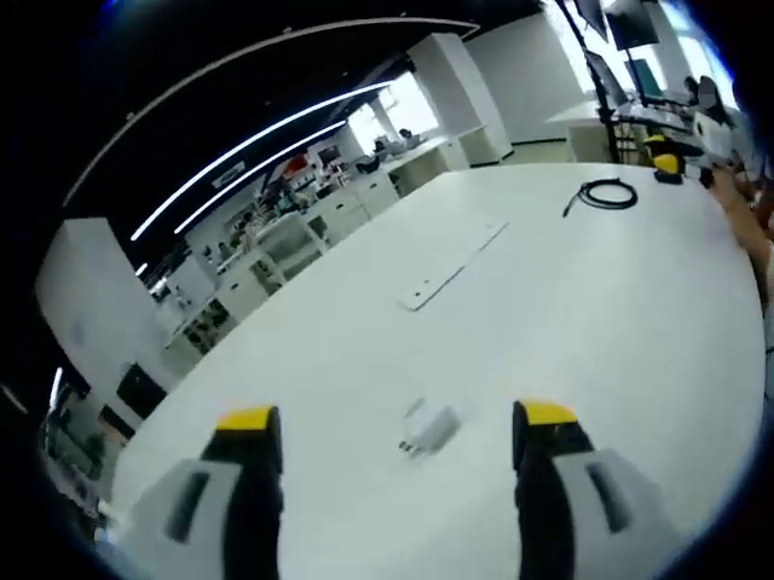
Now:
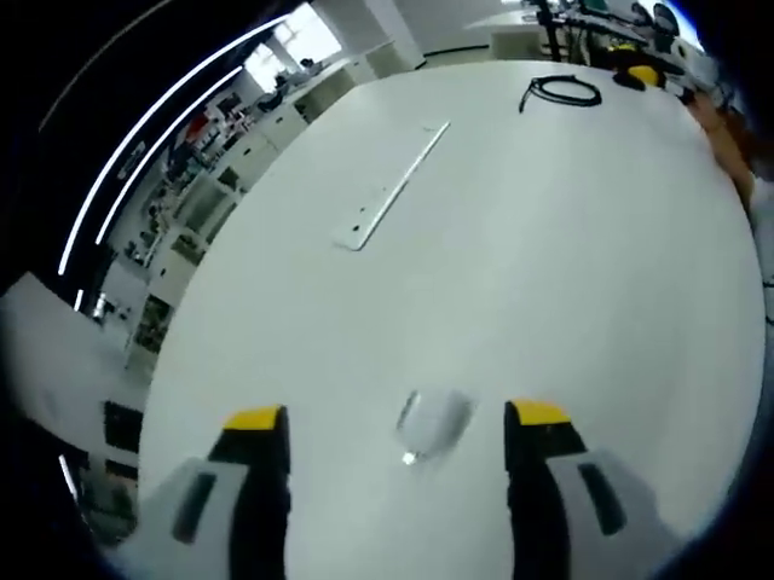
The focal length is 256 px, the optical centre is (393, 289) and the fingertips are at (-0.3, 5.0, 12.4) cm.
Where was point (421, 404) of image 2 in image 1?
[424, 405]
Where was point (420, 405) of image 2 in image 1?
[423, 406]
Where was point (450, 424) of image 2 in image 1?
[446, 426]
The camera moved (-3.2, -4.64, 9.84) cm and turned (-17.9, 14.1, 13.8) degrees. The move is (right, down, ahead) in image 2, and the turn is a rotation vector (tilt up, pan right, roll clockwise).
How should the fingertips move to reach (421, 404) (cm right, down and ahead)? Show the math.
Match in image 1: (424, 405)
Lens distortion: small
Without the rotation = (424, 405) rotated by (17.9, -14.1, -13.8) degrees = (376, 316)
Parallax in y = 316 - 404 = -88 px
Pixels from centre = 316 - 289 = 27 px
Depth = (focal length × move down - pixels from centre × move ahead) / parallax = (256 × (-4.64) - 27 × 9.84) / (-88) = (-1187.84 - 265.68) / (-88) = -1453.52 / (-88) = 16.5 cm
Right of the camera ≈ 2.0 cm
Down from the camera ≈ 8.1 cm
Offset = (right, down, depth) - fingertips = (2.0, 8.1, 16.5) - (-0.3, 5.0, 12.4) = (2.3, 3.1, 4.1) cm
Between the fingers? no
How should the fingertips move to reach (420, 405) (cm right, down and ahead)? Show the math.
Match in image 1: (423, 406)
Lens distortion: small
Without the rotation = (423, 406) rotated by (17.9, -14.1, -13.8) degrees = (375, 317)
Parallax in y = 317 - 405 = -88 px
Pixels from centre = 317 - 289 = 28 px
Depth = (focal length × move down - pixels from centre × move ahead) / parallax = (256 × (-4.64) - 28 × 9.84) / (-88) = (-1187.84 - 275.52) / (-88) = -1463.36 / (-88) = 16.6 cm
Right of the camera ≈ 1.9 cm
Down from the camera ≈ 8.2 cm
Offset = (right, down, depth) - fingertips = (1.9, 8.2, 16.6) - (-0.3, 5.0, 12.4) = (2.2, 3.2, 4.2) cm
Between the fingers? no
